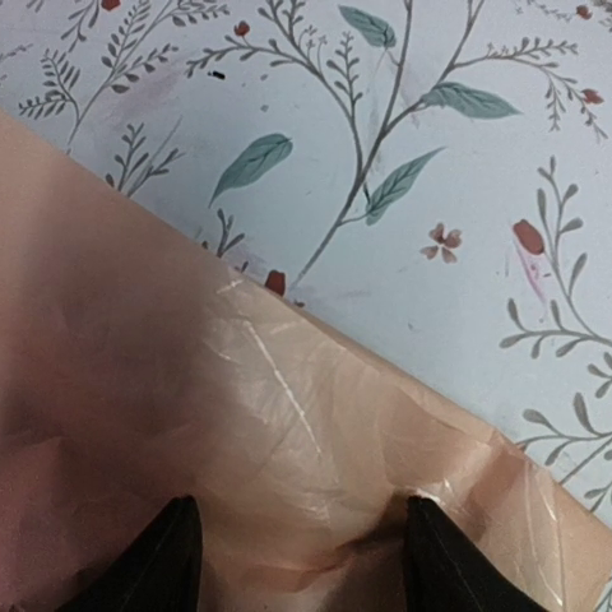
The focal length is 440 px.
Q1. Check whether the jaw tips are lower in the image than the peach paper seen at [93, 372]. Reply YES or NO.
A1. YES.

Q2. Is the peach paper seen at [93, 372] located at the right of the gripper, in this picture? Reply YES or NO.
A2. NO

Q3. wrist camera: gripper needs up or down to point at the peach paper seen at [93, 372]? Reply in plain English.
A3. Go up.

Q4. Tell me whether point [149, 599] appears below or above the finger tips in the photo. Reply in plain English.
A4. Point [149, 599] appears below the finger tips in the photo.

